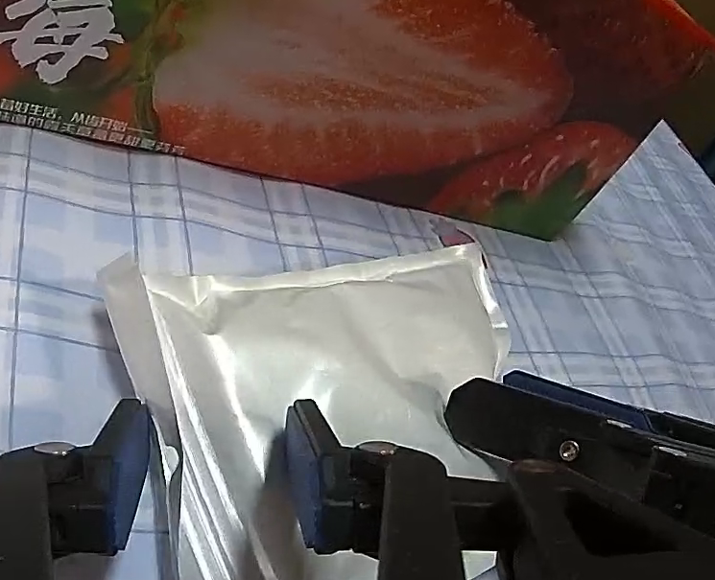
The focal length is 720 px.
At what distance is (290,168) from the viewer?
25.5 centimetres

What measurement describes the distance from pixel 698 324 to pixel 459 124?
207mm

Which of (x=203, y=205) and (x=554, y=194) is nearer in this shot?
(x=203, y=205)

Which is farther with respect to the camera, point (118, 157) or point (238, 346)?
point (118, 157)

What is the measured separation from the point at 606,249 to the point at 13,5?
11.93 inches

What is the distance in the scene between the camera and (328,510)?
0.11m

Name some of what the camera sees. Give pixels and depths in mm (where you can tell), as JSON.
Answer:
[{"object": "clear pouch", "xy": [324, 356]}, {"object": "strawberry box", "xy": [277, 11], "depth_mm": 201}]

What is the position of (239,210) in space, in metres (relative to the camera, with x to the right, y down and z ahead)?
(-0.039, -0.027, 0.237)

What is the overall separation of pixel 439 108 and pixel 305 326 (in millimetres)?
105

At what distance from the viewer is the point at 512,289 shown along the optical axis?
0.967 ft

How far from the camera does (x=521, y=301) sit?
293 millimetres

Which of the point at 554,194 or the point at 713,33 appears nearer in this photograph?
the point at 554,194

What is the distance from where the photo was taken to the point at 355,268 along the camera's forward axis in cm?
21.3

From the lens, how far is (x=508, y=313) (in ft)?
0.93

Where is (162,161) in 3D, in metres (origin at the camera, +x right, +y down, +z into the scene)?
(-0.065, -0.043, 0.233)

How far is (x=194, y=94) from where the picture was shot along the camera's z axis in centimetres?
21.6

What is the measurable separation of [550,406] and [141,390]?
0.10 m

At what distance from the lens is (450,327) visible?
0.22 m
